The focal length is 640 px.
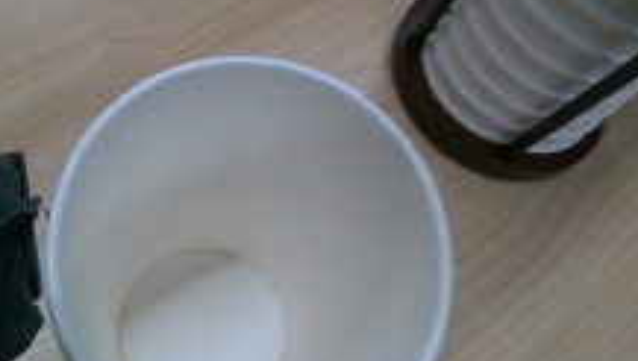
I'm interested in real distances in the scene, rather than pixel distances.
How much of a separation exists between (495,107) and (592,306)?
3.74 inches

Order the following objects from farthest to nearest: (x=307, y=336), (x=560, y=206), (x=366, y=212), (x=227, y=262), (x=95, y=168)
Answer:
(x=560, y=206) → (x=227, y=262) → (x=307, y=336) → (x=366, y=212) → (x=95, y=168)

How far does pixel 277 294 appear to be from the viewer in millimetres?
239

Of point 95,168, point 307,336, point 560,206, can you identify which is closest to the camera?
point 95,168

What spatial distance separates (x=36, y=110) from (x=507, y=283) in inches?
7.99

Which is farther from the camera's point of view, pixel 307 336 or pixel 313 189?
pixel 307 336

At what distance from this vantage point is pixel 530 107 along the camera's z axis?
0.254 m

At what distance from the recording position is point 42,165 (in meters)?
0.237

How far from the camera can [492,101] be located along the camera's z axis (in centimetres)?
26.1

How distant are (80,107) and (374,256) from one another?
0.473ft

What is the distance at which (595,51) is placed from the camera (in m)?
0.217

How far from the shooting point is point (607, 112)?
264 millimetres

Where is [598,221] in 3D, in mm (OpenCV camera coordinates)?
(126, 18, 296)

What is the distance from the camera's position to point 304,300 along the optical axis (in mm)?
221

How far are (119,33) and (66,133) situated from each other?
53mm

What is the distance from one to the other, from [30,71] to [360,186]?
0.158 meters

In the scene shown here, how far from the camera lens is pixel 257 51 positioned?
0.284m

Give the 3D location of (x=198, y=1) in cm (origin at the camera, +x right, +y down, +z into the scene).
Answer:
(-5.5, -8.2, 28.7)

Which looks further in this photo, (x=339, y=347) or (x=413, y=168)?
(x=339, y=347)

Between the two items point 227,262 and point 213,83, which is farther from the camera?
point 227,262

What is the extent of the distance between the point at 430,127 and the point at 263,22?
90mm

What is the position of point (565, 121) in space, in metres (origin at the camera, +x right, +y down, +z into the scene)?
(0.092, -0.022, 0.243)

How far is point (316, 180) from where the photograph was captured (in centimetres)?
18.0
